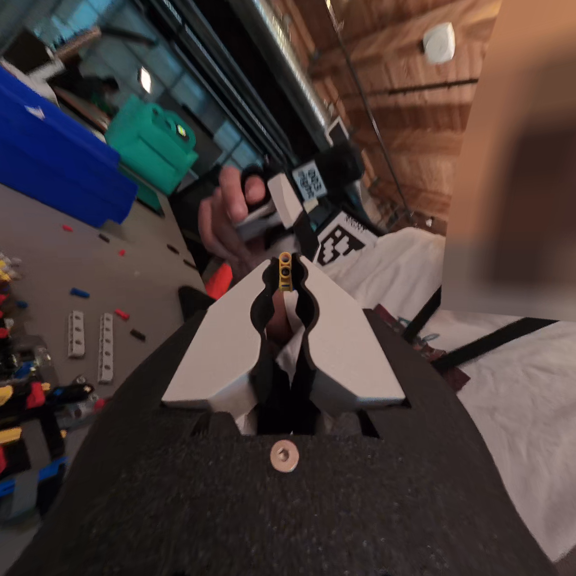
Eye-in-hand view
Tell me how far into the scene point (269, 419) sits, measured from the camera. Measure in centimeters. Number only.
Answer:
25
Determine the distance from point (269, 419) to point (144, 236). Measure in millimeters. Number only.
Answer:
480
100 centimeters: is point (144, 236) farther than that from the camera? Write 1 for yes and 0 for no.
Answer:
0
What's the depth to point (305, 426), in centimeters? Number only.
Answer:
23
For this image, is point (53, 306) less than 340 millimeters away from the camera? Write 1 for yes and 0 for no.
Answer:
1
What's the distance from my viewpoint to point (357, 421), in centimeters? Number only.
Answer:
6
